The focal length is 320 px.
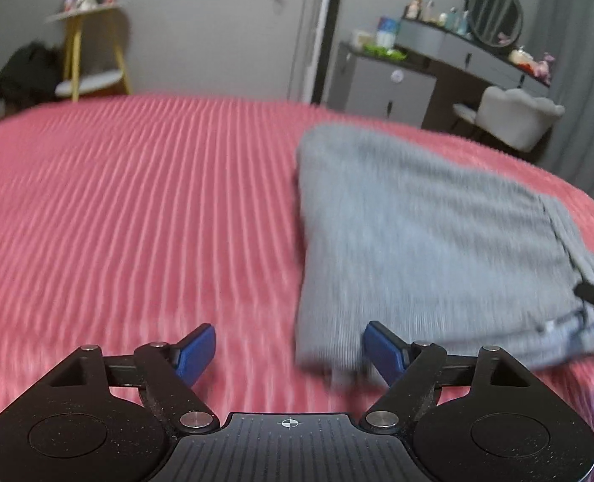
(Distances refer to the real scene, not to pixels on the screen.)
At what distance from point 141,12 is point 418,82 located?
4.927 feet

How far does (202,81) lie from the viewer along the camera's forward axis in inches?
62.27

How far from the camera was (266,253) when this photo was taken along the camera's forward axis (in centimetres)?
23.5

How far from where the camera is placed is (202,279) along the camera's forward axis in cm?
20.6

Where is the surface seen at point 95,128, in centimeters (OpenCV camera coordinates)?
(-27.8, -16.0, 35.3)

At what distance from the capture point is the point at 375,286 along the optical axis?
16.8 centimetres

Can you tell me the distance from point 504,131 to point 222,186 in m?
1.468

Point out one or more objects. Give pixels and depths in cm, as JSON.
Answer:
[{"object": "grey pants", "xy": [422, 243], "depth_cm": 21.6}, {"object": "pink ribbed bedspread", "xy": [119, 226], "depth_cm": 22.6}]

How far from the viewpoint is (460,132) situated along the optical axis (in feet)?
4.862

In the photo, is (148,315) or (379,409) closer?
(379,409)

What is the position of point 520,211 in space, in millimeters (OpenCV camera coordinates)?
(224, -32, 258)

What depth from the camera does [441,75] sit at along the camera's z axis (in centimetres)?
128.7

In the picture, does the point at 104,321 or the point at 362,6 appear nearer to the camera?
the point at 104,321

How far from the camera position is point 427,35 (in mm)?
1145

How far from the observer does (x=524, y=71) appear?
1190 mm

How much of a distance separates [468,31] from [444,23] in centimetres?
15.6

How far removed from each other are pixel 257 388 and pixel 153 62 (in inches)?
73.40

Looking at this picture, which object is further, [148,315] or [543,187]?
[543,187]
